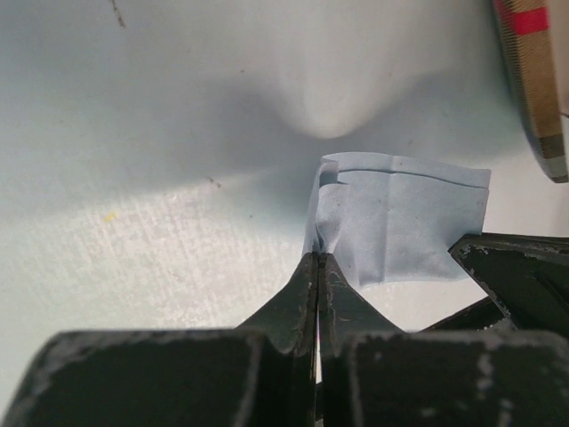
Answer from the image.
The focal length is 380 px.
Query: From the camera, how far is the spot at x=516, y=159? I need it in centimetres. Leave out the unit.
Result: 25.0
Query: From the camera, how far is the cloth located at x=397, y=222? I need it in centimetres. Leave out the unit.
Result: 16.4
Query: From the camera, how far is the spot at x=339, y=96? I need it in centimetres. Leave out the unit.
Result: 17.4
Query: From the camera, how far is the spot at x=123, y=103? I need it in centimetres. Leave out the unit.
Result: 14.2
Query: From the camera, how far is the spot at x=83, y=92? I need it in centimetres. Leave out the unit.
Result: 13.6
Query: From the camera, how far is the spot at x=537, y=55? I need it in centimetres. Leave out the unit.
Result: 14.9
